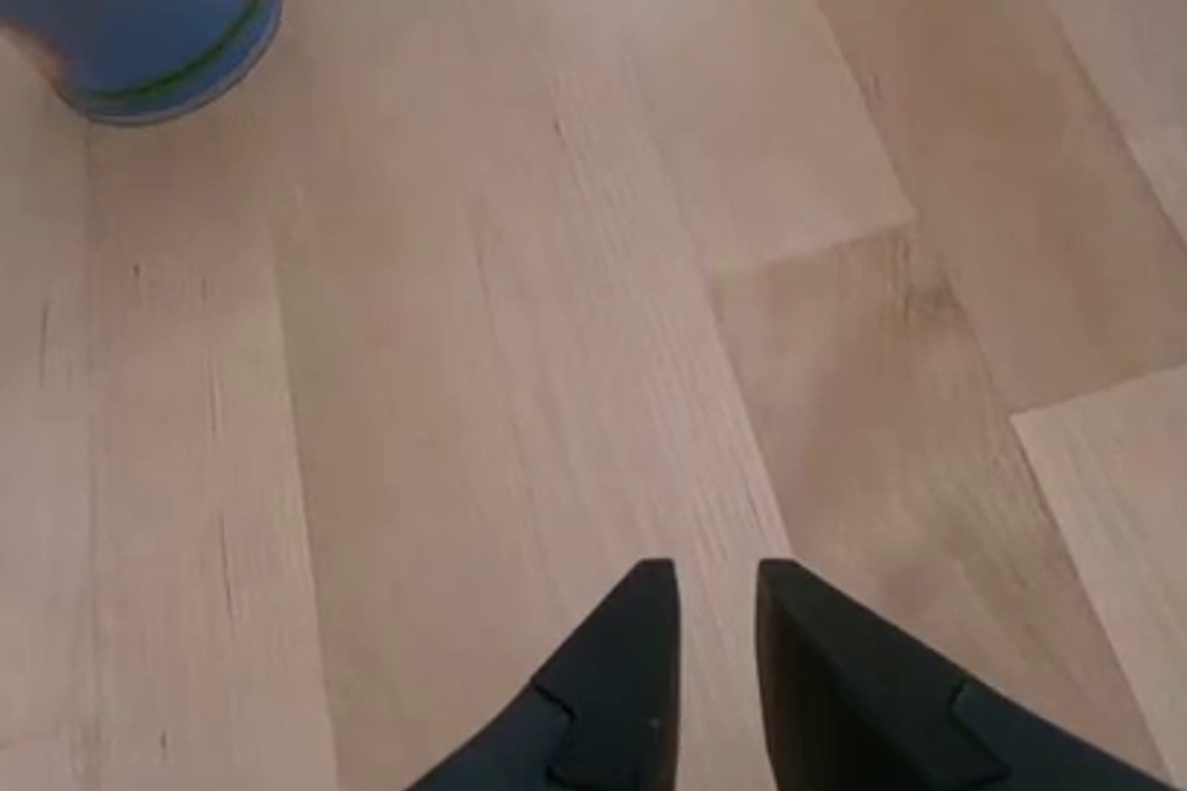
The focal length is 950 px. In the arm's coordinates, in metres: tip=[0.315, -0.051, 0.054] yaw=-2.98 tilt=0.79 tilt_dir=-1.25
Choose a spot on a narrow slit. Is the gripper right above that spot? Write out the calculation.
Narrow slit: pixel (714, 652)
Where the gripper would land: (760, 702)
Error right in the picture ~ -0.009 m
Error up in the picture ~ 0.010 m
Picture right, in the arm's axes = (cos(yaw), sin(yaw)) = (cos(-2.98), sin(-2.98)) = (-0.987, -0.161)
Picture up, in the arm's axes = (-sin(yaw), cos(yaw)) = (0.161, -0.987)
Move = error right * picture right + error up * picture up = -0.009 * (-0.987, -0.161) + 0.010 * (0.161, -0.987) = (0.010, -0.008) m
Goal = tip + move = (0.315, -0.051) + (0.010, -0.008) = (0.325, -0.059) m
Distance to move = sqrt(0.010**2 + (-0.008)**2) = 0.013 m
Lined up (within 0.02 m)? 0.013 < 0.02, so yes
